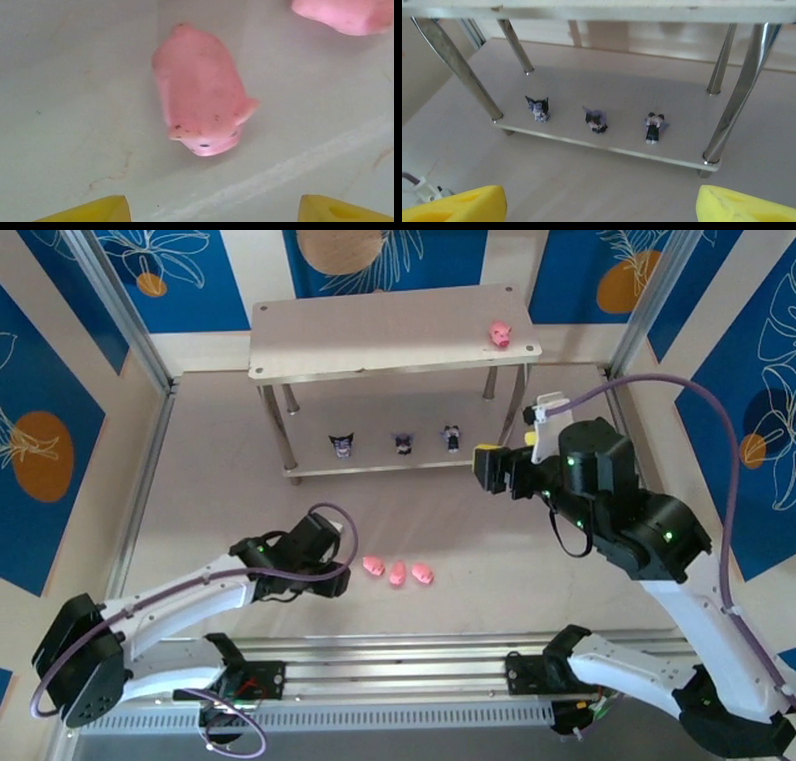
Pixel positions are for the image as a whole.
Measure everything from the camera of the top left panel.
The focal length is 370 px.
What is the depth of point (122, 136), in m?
0.144
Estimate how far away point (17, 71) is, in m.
0.137
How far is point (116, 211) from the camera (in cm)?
8.2
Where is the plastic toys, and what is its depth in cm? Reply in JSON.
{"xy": [200, 87], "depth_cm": 12.4}
